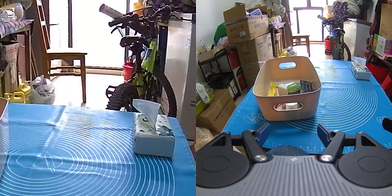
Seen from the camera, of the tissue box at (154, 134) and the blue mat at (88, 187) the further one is the tissue box.
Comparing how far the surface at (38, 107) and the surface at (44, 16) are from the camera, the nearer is the surface at (38, 107).
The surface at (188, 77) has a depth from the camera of 1.607 m.
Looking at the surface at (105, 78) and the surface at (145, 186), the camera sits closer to the surface at (145, 186).
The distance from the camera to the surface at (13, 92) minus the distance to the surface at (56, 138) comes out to 1.289 m.
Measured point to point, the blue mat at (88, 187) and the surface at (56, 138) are 0.206 m apart.
